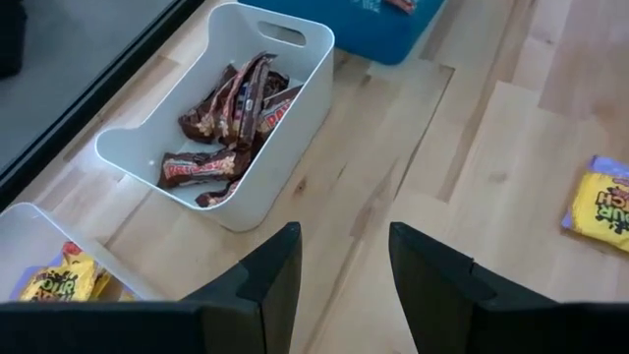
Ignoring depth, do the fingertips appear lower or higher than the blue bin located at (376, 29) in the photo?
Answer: lower
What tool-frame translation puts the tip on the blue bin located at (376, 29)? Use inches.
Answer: right 2.0, up 3.5 and forward 10.2
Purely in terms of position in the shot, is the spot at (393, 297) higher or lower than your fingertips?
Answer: lower
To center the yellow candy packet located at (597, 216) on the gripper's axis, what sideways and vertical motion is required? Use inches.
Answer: right 8.4 and down 2.3
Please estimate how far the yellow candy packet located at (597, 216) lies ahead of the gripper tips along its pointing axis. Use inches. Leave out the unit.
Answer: 5.1
